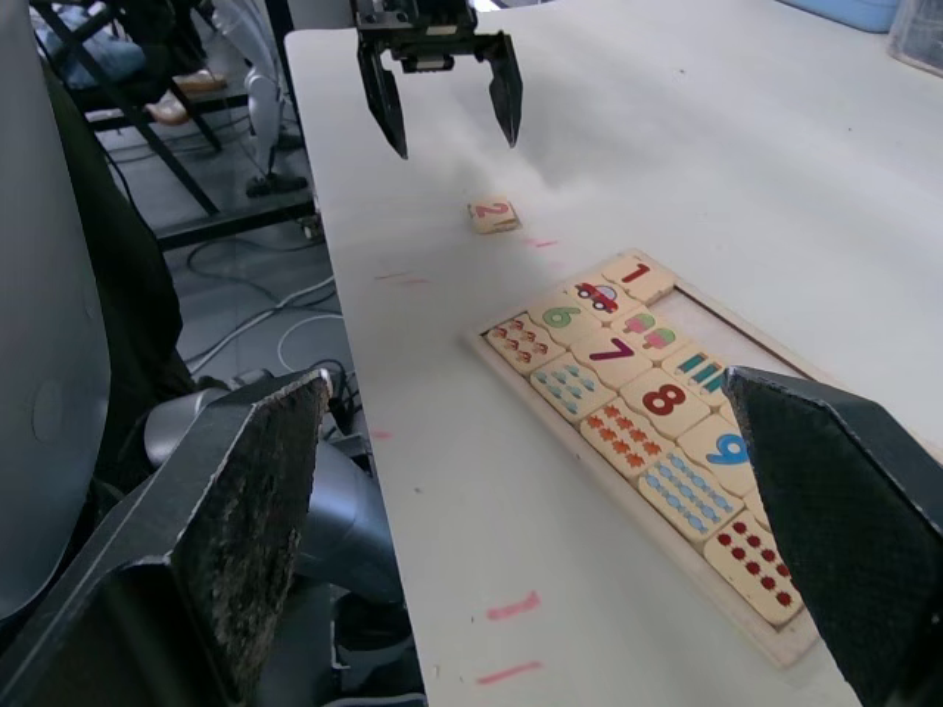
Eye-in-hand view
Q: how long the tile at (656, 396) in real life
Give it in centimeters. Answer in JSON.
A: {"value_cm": 3.4}
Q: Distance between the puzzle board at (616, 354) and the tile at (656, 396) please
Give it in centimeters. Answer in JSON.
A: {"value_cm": 3.2}
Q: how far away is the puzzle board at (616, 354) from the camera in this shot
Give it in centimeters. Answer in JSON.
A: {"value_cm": 29.1}
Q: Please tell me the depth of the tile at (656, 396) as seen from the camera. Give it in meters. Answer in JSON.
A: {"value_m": 0.270}
